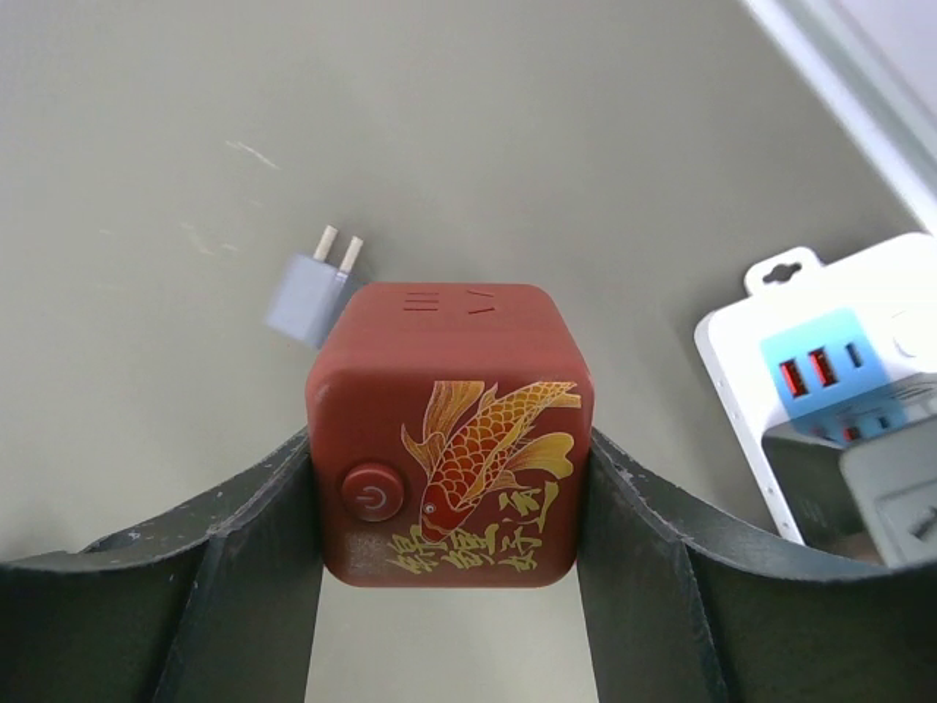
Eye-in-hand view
Is the separation between the dark red cube-shaped plug and the tool tip below 0.73 in?
(A) Yes
(B) No
Answer: (B) No
